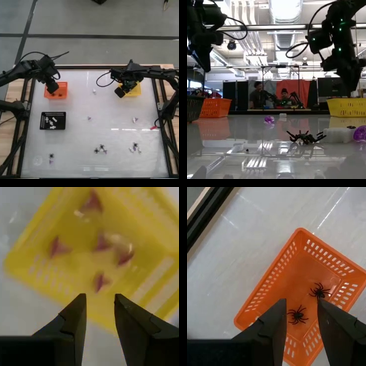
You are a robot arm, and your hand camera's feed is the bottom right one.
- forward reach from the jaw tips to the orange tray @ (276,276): 13.2 cm
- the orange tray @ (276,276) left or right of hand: Left
